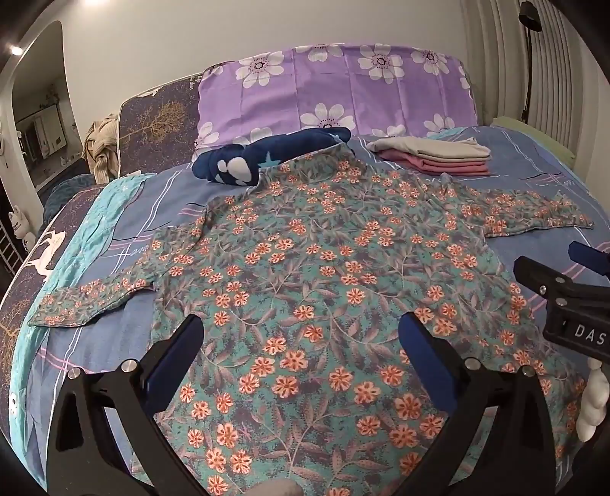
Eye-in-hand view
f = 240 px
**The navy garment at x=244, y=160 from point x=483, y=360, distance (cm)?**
It comes to 52.0 centimeters.

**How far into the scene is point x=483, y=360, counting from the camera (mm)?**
About 138 millimeters from the camera.

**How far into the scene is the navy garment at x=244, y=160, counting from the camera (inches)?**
The depth is 18.4 inches.

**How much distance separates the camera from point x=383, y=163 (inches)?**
About 18.7 inches.

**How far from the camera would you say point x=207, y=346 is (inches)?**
Somewhere near 7.8 inches.

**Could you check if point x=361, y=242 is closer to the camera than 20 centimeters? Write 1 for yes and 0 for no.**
0

